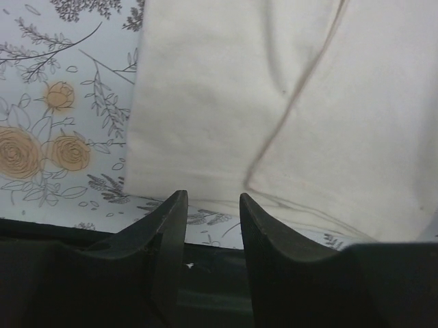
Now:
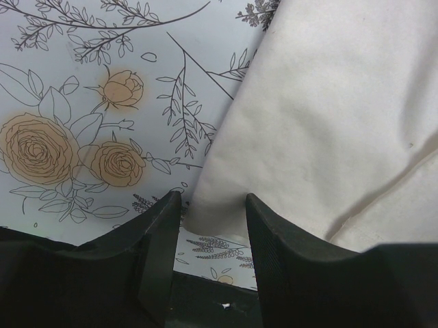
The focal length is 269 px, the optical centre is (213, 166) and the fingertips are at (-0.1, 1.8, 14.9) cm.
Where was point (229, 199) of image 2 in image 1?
[156, 164]
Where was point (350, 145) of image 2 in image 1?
[234, 103]
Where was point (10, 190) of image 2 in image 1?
[1, 187]
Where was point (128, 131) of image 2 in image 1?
[71, 126]
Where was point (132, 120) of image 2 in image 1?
[72, 117]
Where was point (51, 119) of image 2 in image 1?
[17, 128]
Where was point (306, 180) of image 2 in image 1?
[210, 138]
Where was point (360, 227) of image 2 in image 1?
[266, 169]
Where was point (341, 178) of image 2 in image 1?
[238, 130]
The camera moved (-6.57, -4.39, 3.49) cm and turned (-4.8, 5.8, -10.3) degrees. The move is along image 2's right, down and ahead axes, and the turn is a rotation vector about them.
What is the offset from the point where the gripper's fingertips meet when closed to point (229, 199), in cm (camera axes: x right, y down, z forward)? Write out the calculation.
Match in image 1: (156, 164)
Lens distortion: small
Without the rotation = (156, 164) rotated by (4.8, -5.8, 10.3) degrees = (130, 128)
Disparity in x = 130 - 229 = -99 px
Pixels from centre = 130 - 213 = -83 px
Depth = (focal length × move right - pixels from centre × move ahead) / disparity = (269 × (-6.57) - (-83) × 3.49) / (-99) = (-1767.33 - (-289.67)) / (-99) = -1477.66 / (-99) = 14.9 cm
Right of the camera = (x - centre x) × depth / focal length = (229 - 213) × 14.9 / 269 = 0.9 cm
Down from the camera = (y - centre y) × depth / focal length = (199 - 166) × 14.9 / 269 = 1.8 cm
Offset = (right, down, depth) - fingertips = (0.9, 1.8, 14.9) - (-0.1, 1.8, 14.9) = (1.0, 0.0, 0.0) cm
Would the fingertips close on that exact spot? yes
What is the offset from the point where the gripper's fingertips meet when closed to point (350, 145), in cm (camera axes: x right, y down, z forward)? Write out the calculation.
Match in image 1: (234, 103)
Lens distortion: small
Without the rotation = (234, 103) rotated by (4.8, -5.8, 10.3) degrees = (220, 82)
Disparity in x = 220 - 350 = -130 px
Pixels from centre = 220 - 213 = 7 px
Depth = (focal length × move right - pixels from centre × move ahead) / disparity = (269 × (-6.57) - 7 × 3.49) / (-130) = (-1767.33 - 24.43) / (-130) = -1791.76 / (-130) = 13.8 cm
Right of the camera = (x - centre x) × depth / focal length = (350 - 213) × 13.8 / 269 = 7.0 cm
Down from the camera = (y - centre y) × depth / focal length = (145 - 166) × 13.8 / 269 = -1.1 cm
Offset = (right, down, depth) - fingertips = (7.0, -1.1, 13.8) - (-0.1, 1.8, 14.9) = (7.1, -2.9, -1.1) cm
Would the fingertips close on that exact spot? no
